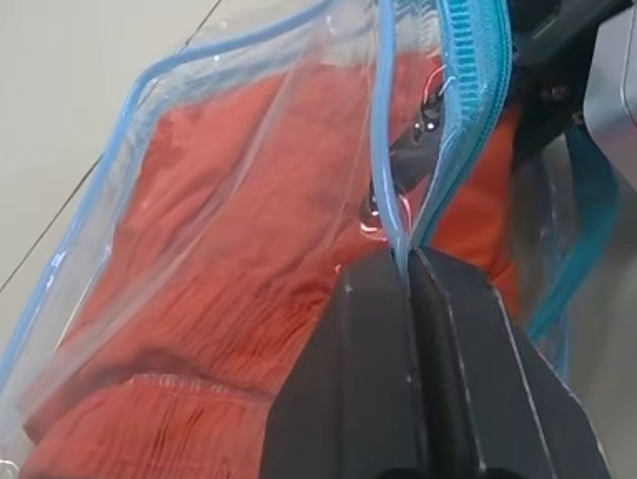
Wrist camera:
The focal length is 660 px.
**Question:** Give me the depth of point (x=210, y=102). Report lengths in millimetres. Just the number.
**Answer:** 232

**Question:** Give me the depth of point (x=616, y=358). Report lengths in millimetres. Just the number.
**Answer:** 180

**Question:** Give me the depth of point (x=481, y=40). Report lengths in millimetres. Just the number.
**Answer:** 109

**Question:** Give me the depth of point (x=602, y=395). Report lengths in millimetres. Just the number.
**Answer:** 176

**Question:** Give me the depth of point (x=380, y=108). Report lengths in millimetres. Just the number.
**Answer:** 115

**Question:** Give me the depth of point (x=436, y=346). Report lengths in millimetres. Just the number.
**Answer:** 70

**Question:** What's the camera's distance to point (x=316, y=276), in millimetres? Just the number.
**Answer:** 130

